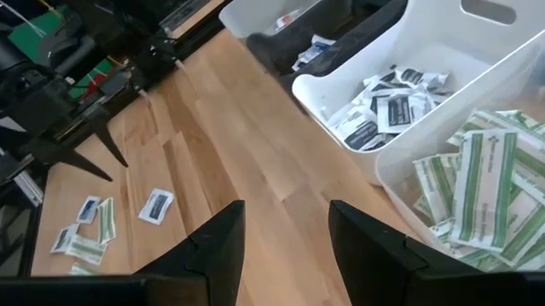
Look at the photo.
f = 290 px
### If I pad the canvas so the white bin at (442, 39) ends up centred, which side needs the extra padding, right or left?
right

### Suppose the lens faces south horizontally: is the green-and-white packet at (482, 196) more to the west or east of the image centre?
west

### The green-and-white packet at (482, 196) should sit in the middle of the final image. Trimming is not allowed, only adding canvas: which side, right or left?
right

